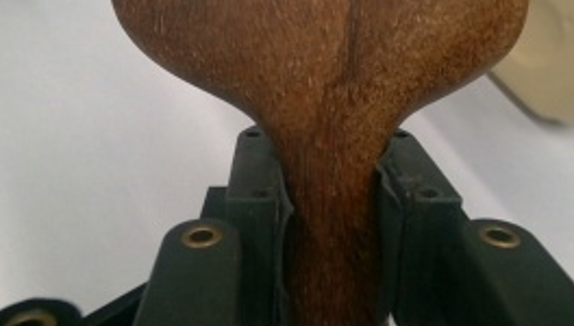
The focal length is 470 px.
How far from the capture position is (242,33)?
80 millimetres

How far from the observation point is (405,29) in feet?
0.26

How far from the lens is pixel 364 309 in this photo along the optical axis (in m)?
0.08

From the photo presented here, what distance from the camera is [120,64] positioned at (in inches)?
9.16

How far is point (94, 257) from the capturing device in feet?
0.61

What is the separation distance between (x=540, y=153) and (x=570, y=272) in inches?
2.35

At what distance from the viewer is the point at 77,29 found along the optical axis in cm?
24.1

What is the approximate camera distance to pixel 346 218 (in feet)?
0.27

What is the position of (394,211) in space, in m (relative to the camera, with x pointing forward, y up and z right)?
(0.075, -0.008, 0.017)

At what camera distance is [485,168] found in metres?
0.23

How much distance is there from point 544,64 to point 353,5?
0.18 metres

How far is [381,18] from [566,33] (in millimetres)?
165

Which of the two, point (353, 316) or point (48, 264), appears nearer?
point (353, 316)

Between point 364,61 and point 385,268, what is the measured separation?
1.37 inches

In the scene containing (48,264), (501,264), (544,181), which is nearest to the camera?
(501,264)

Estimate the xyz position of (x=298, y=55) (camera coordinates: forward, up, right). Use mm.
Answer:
(81, 19, 2)

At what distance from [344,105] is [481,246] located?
0.03m

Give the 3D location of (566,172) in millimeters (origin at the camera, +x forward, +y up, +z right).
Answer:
(231, -5, 136)

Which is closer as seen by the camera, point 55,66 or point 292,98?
point 292,98

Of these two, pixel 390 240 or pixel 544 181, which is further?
pixel 544 181

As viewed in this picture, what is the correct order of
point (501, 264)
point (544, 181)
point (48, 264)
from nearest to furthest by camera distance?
point (501, 264)
point (48, 264)
point (544, 181)

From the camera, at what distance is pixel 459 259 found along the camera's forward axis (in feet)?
0.22

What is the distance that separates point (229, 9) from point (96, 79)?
0.560 feet
